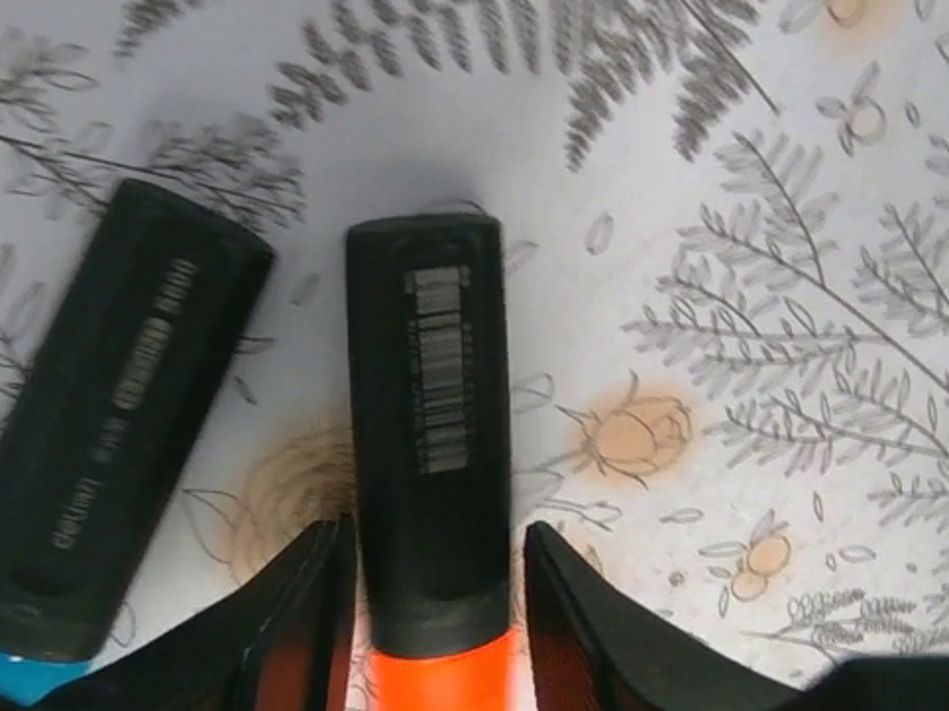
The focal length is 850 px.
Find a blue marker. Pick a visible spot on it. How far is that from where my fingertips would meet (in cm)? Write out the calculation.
Where the fingertips would meet: pixel (433, 530), depth ≈ 14.9 cm
Blue marker: pixel (109, 413), depth ≈ 11.9 cm
Forward = object depth - fingertip depth = 11.9 - 14.9 = -3.0 cm
Right of the fingertips ≈ -4.6 cm
Down from the fingertips ≈ -2.0 cm
Distance = √(forward² + right² + down²) = √((-3.0)² + (-4.6)² + (-2.0)²) = 5.8 cm
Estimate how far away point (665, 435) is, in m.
0.158
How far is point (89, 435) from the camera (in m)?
0.120
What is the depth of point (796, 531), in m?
0.175
